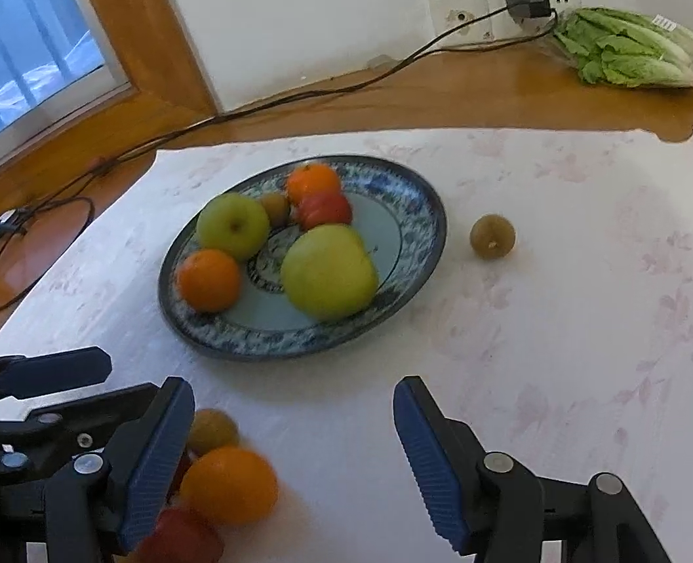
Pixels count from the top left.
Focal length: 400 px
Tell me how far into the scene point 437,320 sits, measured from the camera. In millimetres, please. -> Approximately 193mm.
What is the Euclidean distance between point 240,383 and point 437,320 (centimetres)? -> It comes to 10.1cm.
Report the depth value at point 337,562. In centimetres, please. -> The depth is 12.3cm.
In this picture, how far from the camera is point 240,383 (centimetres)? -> The depth is 19.0cm.
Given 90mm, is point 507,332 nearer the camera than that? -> No
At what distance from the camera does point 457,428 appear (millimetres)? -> The depth is 91mm.
